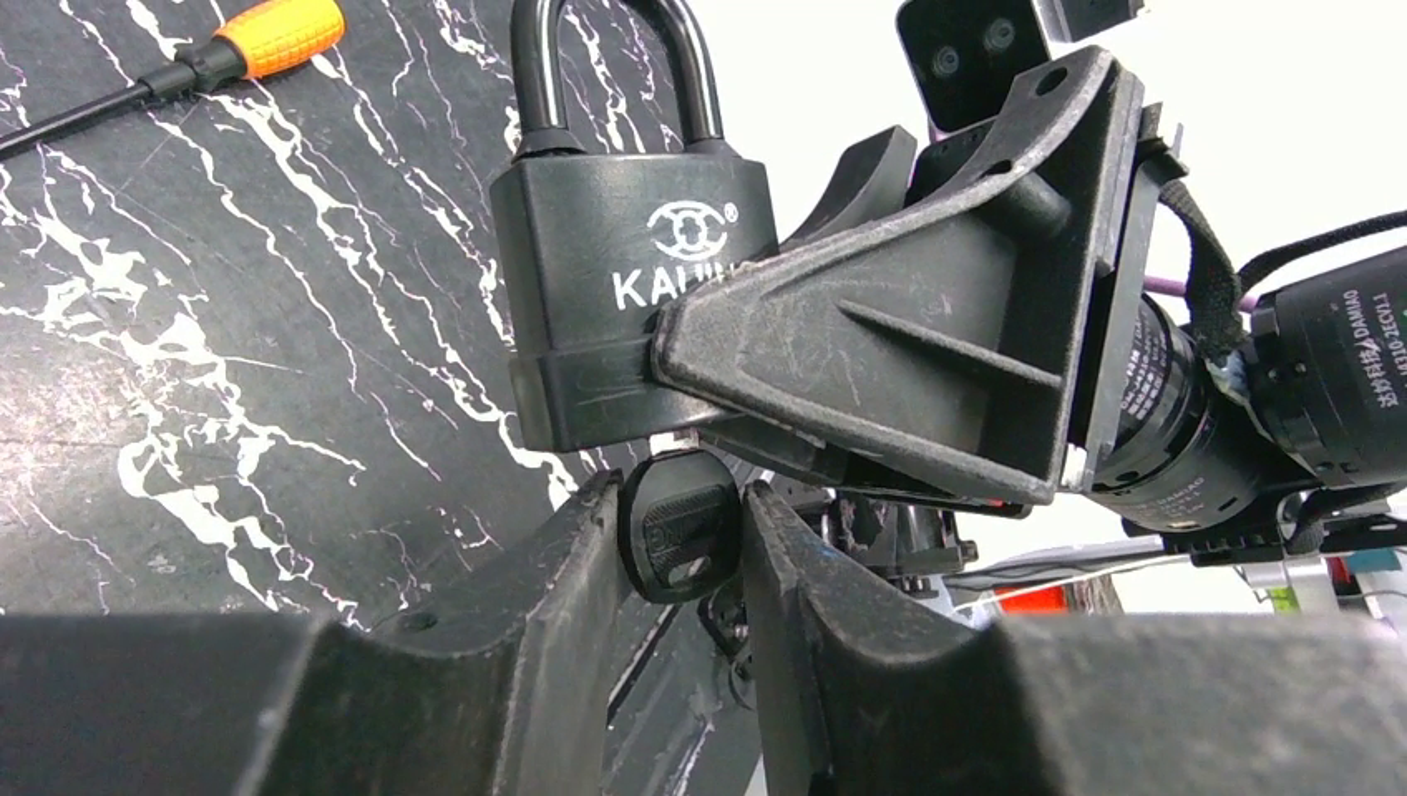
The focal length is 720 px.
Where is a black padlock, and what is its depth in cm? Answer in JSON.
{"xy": [623, 224], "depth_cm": 11.6}
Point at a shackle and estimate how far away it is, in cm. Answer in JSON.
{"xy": [701, 106], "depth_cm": 13.4}
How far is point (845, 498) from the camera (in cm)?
48.4
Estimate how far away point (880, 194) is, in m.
0.191
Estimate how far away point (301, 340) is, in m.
0.320
